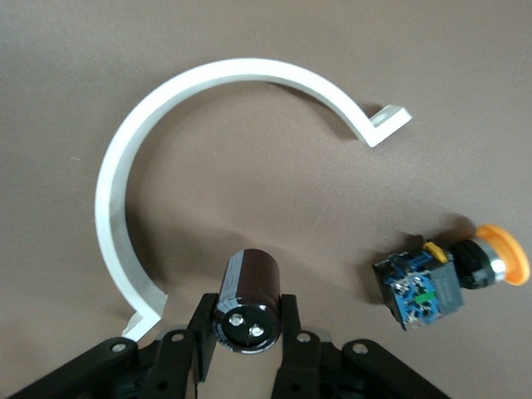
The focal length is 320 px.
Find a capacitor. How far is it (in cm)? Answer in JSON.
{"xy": [246, 317], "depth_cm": 13.5}
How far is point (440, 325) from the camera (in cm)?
21.6
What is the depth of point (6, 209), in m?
0.177
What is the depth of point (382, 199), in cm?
19.2
